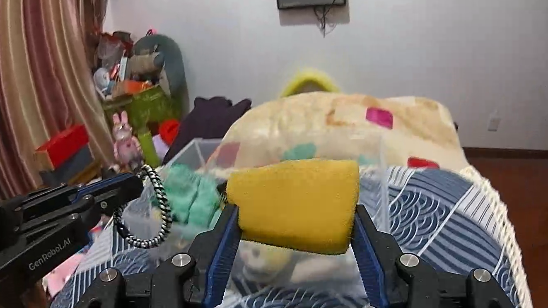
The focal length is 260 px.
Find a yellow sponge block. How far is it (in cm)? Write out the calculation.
Position in the image: (294, 204)
Opposite edges: (232, 203), (354, 208)
Size in pixels = sqrt((354 - 232)^2 + (208 - 203)^2) = 122 px
True size: about 5.6 cm
Depth = focal length * true size / size in pixels = 260 * 5.6 / 122 = 11.9 cm
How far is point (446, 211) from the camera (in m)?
0.23
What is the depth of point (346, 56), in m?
1.44
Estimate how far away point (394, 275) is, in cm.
6.9
